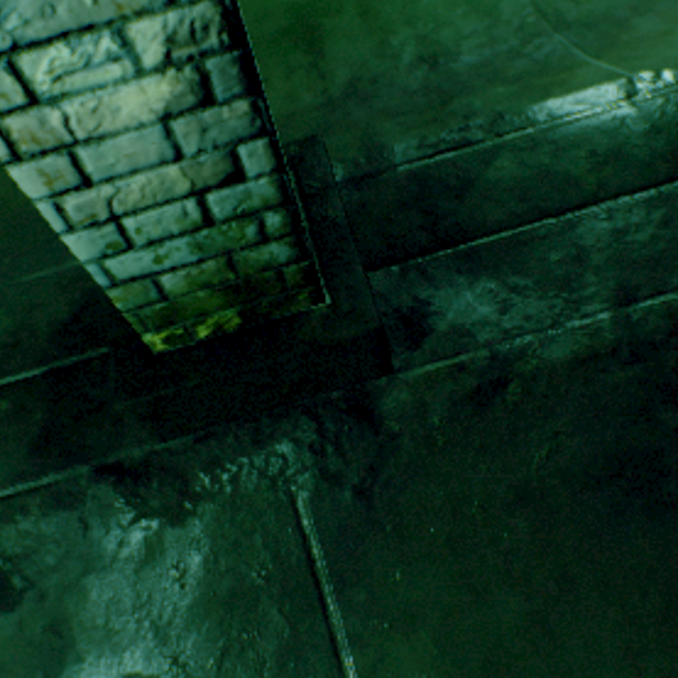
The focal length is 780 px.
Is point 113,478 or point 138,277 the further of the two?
point 113,478

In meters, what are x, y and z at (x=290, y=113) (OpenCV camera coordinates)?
(-0.17, -0.80, 2.81)

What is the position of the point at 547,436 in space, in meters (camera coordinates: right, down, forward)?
(0.51, 0.24, 1.89)

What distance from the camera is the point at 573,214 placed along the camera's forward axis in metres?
2.09

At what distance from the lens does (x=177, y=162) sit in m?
1.33

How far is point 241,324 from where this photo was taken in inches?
70.4

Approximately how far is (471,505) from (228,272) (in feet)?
2.68

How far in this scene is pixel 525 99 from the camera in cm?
237

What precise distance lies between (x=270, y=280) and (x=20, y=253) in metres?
1.04

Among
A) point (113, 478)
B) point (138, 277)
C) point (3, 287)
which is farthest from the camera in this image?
point (3, 287)

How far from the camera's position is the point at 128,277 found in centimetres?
155

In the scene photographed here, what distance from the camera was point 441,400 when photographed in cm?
189

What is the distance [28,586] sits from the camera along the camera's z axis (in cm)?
191

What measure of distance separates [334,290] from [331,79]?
138 cm

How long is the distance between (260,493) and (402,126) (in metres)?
1.24

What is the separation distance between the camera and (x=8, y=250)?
2391 millimetres

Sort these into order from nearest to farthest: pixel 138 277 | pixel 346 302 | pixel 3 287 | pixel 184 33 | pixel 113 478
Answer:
1. pixel 184 33
2. pixel 138 277
3. pixel 346 302
4. pixel 113 478
5. pixel 3 287

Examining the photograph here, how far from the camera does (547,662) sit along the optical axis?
72.0 inches

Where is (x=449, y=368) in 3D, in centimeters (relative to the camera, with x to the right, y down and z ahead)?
(27, 7, 193)

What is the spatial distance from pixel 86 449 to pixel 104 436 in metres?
0.05

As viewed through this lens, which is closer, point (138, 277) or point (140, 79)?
point (140, 79)

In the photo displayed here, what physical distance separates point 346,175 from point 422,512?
3.26ft

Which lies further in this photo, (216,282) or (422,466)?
(422,466)
